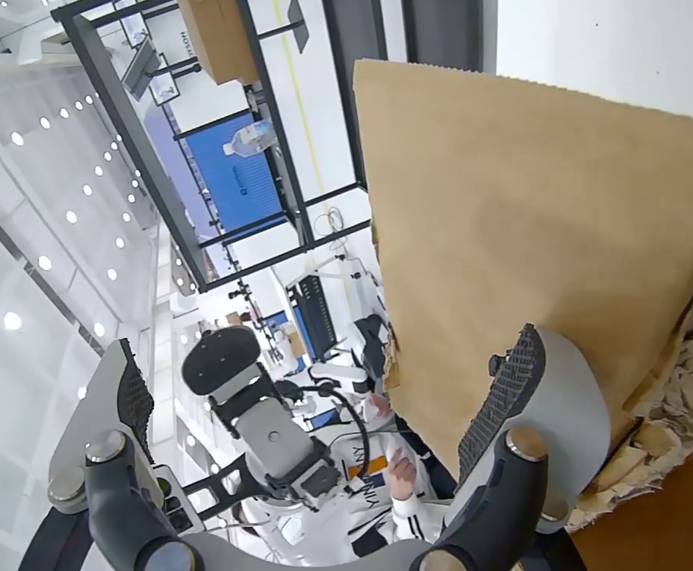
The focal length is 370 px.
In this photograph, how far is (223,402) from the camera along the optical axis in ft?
0.851

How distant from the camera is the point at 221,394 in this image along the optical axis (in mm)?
256

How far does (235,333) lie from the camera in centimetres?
25.4

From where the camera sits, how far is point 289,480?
10.29 inches

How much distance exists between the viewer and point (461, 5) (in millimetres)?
1147

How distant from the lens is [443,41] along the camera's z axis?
4.220 feet

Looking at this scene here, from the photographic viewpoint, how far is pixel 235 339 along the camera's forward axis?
0.253m

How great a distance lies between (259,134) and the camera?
3.402 ft

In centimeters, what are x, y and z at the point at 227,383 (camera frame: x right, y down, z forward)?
(-8.9, 7.1, 25.7)

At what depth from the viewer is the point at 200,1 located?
0.828 metres
